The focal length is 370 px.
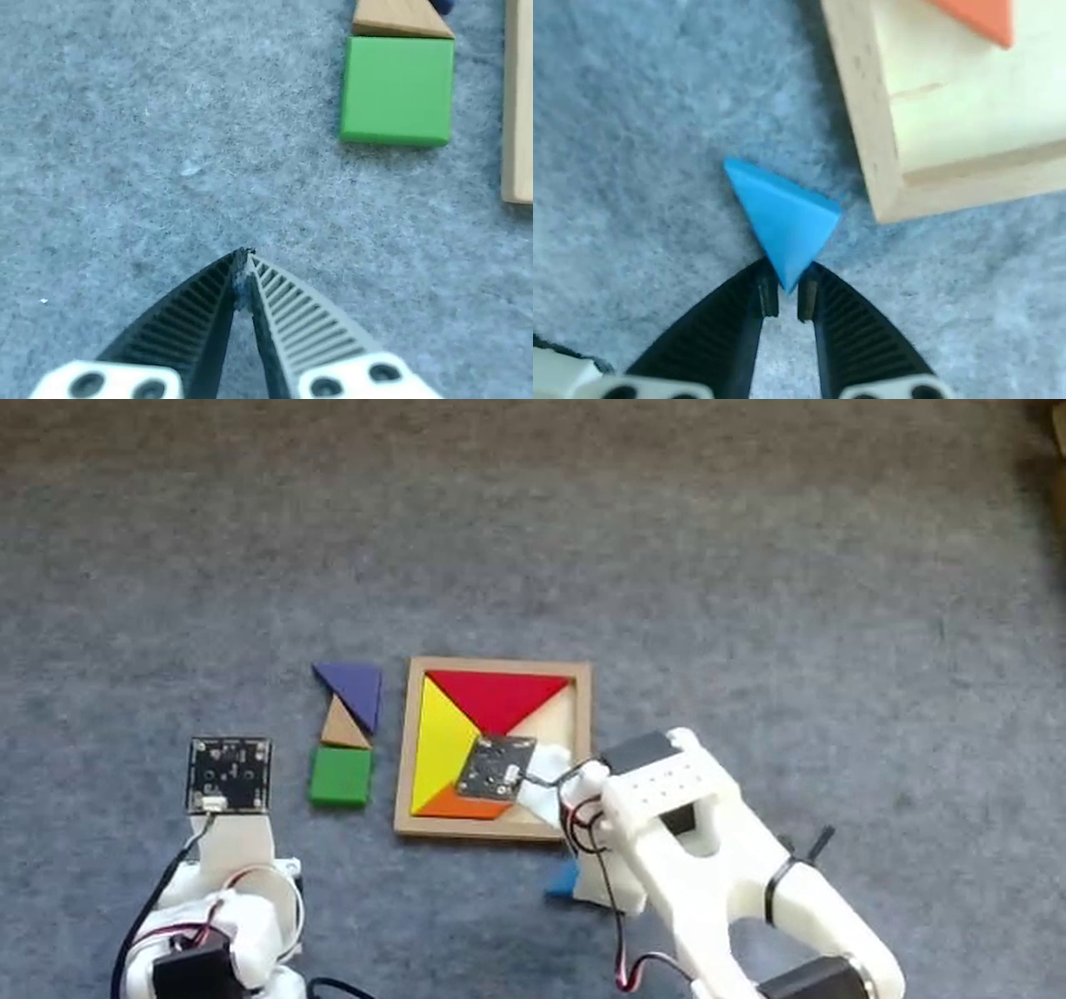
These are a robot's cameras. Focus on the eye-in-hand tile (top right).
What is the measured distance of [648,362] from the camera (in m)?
0.08

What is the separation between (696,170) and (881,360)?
68 millimetres

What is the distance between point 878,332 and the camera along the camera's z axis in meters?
0.09

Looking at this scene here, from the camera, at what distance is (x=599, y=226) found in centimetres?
11.8

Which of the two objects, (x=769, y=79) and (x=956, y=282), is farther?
(x=956, y=282)

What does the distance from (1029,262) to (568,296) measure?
6.00 inches

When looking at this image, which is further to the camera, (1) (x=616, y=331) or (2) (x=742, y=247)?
(1) (x=616, y=331)

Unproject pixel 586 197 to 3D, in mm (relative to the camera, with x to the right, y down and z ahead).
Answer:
(-67, -1, 113)

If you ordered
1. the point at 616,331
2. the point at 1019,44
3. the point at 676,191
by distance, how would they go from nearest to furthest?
1. the point at 1019,44
2. the point at 676,191
3. the point at 616,331

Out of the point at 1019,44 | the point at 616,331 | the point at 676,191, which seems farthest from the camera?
the point at 616,331

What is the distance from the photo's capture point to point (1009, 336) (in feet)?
0.40

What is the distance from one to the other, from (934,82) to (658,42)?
0.215 feet

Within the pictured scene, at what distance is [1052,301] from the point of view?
11.5cm

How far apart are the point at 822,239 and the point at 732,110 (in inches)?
1.63

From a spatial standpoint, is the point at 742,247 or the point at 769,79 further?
the point at 742,247

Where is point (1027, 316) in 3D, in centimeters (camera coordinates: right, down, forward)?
(6.9, 3.7, 11.8)

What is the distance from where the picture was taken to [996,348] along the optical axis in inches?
4.96

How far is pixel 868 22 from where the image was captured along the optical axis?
7.7cm

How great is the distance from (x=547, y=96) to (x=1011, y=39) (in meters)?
0.11

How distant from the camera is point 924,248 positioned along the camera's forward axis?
0.365ft

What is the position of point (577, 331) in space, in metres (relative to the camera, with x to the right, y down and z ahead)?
(-0.087, 0.049, 0.141)

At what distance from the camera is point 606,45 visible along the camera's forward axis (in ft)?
0.30

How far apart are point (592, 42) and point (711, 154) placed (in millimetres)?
38
